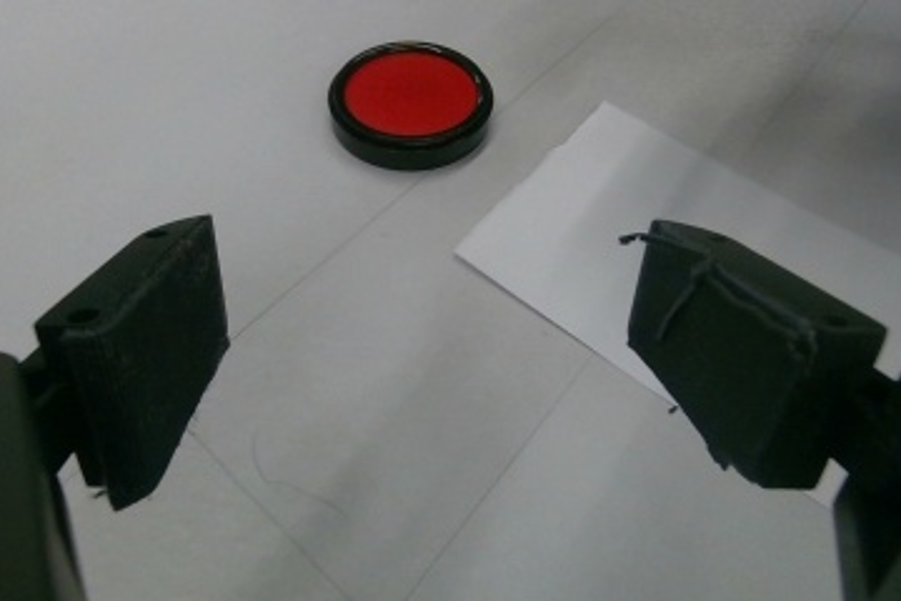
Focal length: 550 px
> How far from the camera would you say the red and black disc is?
22.3 cm
